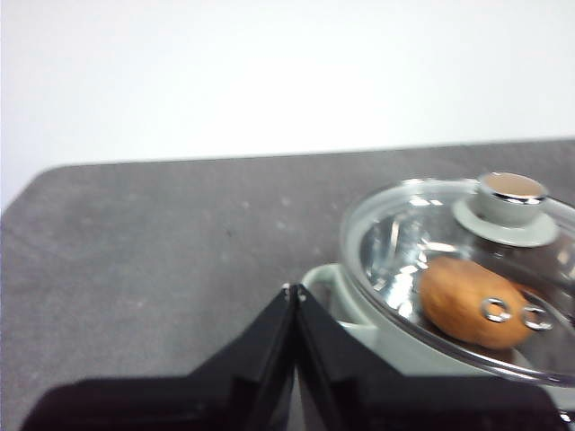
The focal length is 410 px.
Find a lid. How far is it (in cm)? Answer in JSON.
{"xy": [449, 260], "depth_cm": 36.5}
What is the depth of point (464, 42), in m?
0.771
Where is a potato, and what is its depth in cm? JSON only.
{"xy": [467, 301], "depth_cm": 31.1}
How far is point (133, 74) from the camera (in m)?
0.700
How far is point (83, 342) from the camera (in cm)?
40.4
